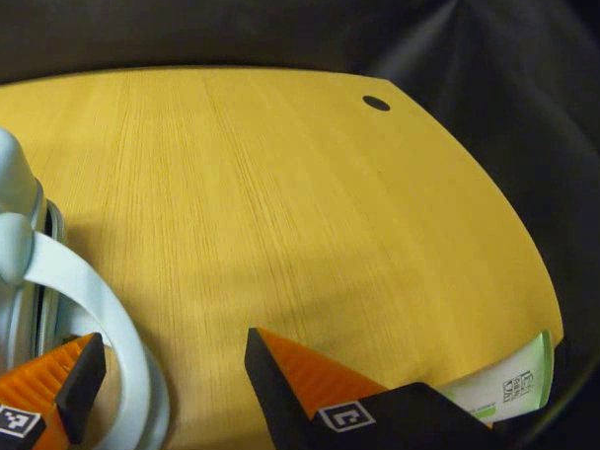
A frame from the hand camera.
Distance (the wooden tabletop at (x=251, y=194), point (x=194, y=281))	11 cm
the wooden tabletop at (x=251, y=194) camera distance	29 cm
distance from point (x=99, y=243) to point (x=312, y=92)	41 cm
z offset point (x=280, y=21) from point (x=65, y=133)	17 cm
